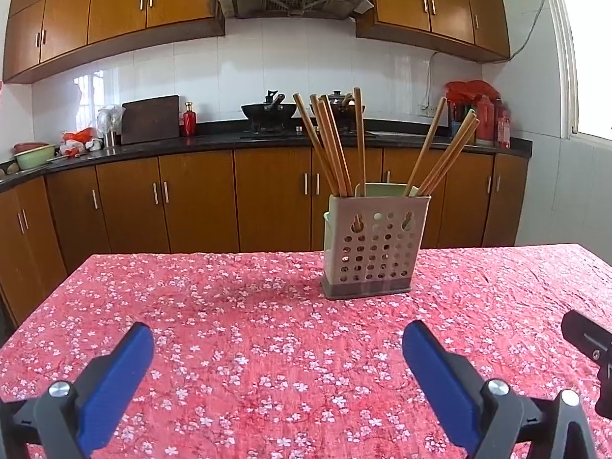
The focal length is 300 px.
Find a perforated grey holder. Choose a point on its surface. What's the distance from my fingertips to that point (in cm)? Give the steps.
Where the fingertips would meet: at (278, 320), depth ≈ 13.1 cm
Perforated grey holder: at (369, 261), depth ≈ 38.4 cm
Ahead = object depth - fingertip depth = 38.4 - 13.1 = 25.3 cm
Right of the fingertips ≈ 11.8 cm
Down from the fingertips ≈ -1.0 cm
Total distance = √(ahead² + right² + down²) = √(25.3² + 11.8² + (-1.0)²) = 27.9 cm
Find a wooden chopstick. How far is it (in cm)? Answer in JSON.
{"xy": [322, 159], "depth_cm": 32.0}
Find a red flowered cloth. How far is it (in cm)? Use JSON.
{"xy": [279, 427], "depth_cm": 22.1}
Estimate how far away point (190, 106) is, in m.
1.788
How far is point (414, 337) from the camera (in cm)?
10.0
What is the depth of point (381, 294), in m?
0.407
